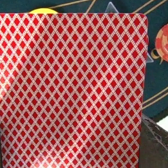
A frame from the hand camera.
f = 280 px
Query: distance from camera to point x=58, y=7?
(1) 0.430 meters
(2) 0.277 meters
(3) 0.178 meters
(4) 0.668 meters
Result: 2
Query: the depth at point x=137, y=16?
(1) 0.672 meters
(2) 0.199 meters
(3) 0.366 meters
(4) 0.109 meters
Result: 4
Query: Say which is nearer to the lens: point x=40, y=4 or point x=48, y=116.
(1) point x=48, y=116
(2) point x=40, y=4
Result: 1
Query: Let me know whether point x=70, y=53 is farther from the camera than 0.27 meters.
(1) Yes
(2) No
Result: 2
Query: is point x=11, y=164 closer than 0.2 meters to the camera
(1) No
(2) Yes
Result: 2
